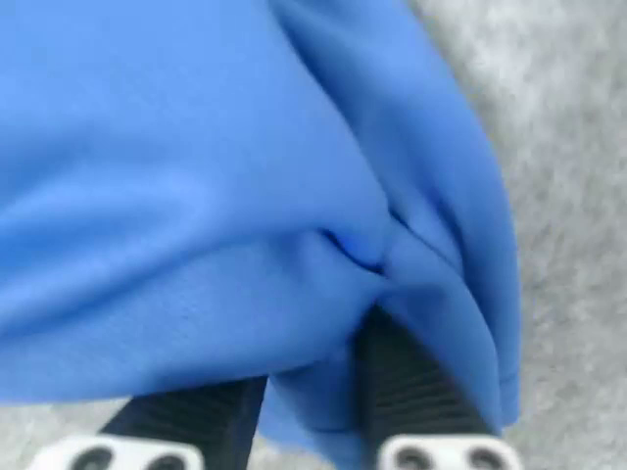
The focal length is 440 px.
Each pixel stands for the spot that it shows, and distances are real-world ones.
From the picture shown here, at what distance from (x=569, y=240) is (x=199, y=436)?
10.3 cm

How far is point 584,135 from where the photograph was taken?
109 mm

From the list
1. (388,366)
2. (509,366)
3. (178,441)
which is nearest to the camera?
(178,441)

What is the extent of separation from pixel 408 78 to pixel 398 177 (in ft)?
0.078

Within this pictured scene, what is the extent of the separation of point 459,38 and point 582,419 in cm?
12.5

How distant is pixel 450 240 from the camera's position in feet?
0.376

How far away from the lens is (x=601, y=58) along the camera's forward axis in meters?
0.103

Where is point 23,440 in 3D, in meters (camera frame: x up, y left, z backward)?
(-0.065, 0.095, -0.139)

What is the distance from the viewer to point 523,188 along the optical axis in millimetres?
114

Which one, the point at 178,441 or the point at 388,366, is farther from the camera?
the point at 388,366

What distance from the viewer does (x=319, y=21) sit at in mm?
95

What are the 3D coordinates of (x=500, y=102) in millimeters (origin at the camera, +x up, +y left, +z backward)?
(32, -42, -105)

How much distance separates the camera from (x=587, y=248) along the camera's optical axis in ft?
0.397

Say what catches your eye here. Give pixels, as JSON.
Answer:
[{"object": "blue shirt", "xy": [245, 176]}]

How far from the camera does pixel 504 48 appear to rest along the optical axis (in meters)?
0.101

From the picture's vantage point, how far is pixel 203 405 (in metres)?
0.088

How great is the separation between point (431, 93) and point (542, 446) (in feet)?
0.406
